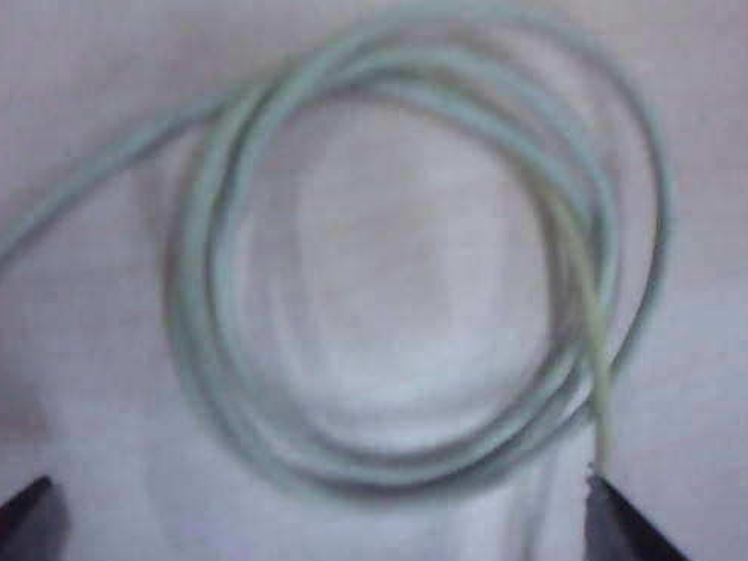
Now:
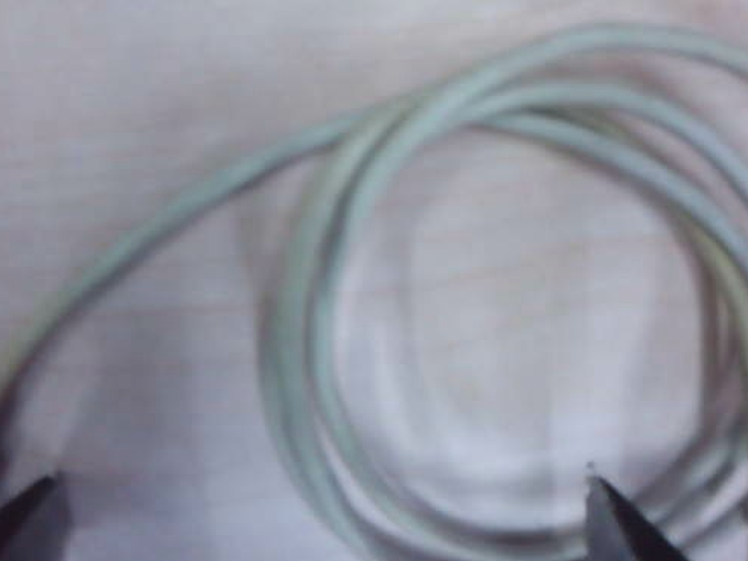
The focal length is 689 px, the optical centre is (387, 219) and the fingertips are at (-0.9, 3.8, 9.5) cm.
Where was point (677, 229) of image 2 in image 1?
[519, 176]
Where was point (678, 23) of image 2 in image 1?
out of view
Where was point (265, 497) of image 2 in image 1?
[179, 439]
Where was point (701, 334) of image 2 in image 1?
[545, 265]
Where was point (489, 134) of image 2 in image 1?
[354, 98]
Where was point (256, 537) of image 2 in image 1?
[173, 476]
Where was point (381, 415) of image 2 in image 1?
[281, 358]
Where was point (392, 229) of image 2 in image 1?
[278, 187]
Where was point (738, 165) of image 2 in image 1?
[562, 119]
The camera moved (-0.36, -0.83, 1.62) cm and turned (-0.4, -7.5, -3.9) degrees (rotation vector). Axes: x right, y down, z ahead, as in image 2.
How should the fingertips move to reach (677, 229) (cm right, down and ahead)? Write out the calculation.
Same point in image 1: (519, 176)
Lens distortion: small
Corrected for the turn = (519, 176) rotated by (0.4, 7.5, 3.9) degrees = (618, 182)
Parallax in x = 618 - 677 = -59 px
Pixels from centre = 618 - 387 = 231 px
Depth = (focal length * move right - pixels from centre * move ahead) / parallax = (689 * (-0.36) - 231 * 1.62) / (-59) = (-248.04 - 374.22) / (-59) = -622.26 / (-59) = 10.5 cm
Right of the camera = (x - centre x) * depth / focal length = (677 - 387) * 10.5 / 689 = 4.4 cm
Down from the camera = (y - centre y) * depth / focal length = (229 - 219) * 10.5 / 689 = 0.2 cm
From the fingertips = (right, down, depth) - fingertips = (4.4, 0.2, 10.5) - (-0.9, 3.8, 9.5) = (5.3, -3.6, 1.0) cm
Between the fingers? no
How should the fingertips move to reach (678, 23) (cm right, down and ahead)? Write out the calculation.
Same point in image 1: out of view, so can't triangulate
Estimated depth ~ 10.0 cm
Right of the camera = (x - centre x) * depth / focal length = (678 - 387) * 10.0 / 689 = 4.2 cm
Down from the camera = (y - centre y) * depth / focal length = (23 - 219) * 10.0 / 689 = -2.8 cm
From the fingertips = (right, down, depth) - fingertips = (4.2, -2.8, 10.0) - (-0.9, 3.8, 9.5) = (5.1, -6.6, 0.5) cm
Between the fingers? no
